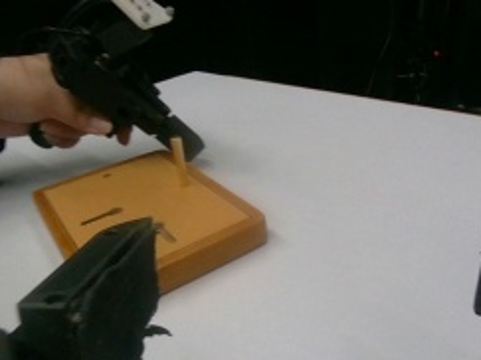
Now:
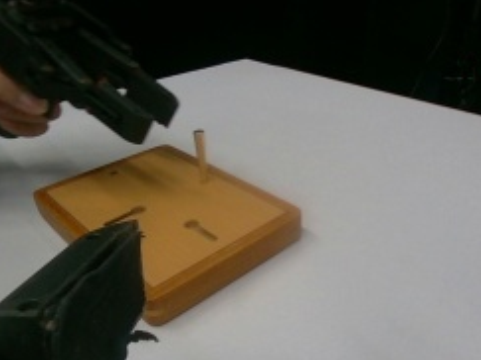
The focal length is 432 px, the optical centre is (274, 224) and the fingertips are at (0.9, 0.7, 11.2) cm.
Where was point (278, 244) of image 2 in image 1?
[240, 248]
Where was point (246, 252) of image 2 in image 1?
[201, 254]
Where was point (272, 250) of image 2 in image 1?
[232, 254]
